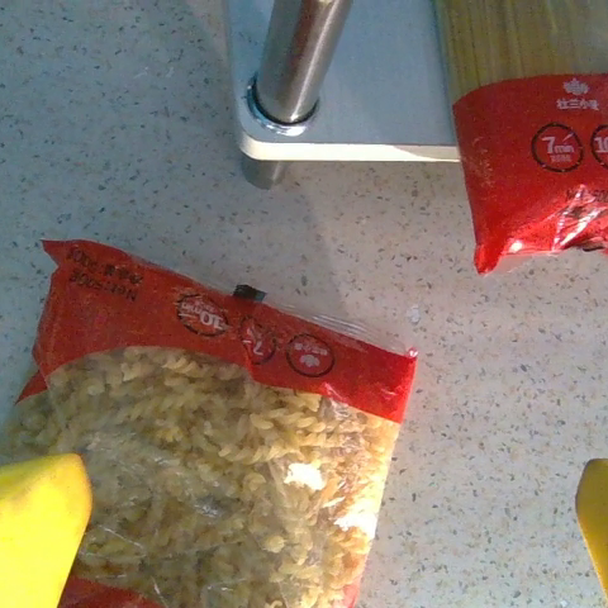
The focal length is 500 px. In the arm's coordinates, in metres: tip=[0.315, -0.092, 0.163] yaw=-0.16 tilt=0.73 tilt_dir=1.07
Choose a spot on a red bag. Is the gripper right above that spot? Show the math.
Red bag: at (212, 470)
Where the gripper would land: (254, 445)
Offset right in the picture ≈ -0.016 m
Offset up in the picture ≈ -0.009 m
Picture right, in the arm's axes = (cos(yaw), sin(yaw)) = (cos(-0.16), sin(-0.16)) = (0.987, -0.159)
Picture up, in the arm's axes = (-sin(yaw), cos(yaw)) = (0.159, 0.987)
Move = offset right · picture right + offset up · picture up = -0.016 · (0.987, -0.159) + (-0.009) · (0.159, 0.987) = (-0.017, -0.006) m
New position = tip + move = (0.315, -0.092) + (-0.017, -0.006) = (0.298, -0.098) m
Distance to move = √((-0.017)² + (-0.006)²) = 0.018 m
Lined up (within 0.02 m)? 0.018 < 0.02, so yes
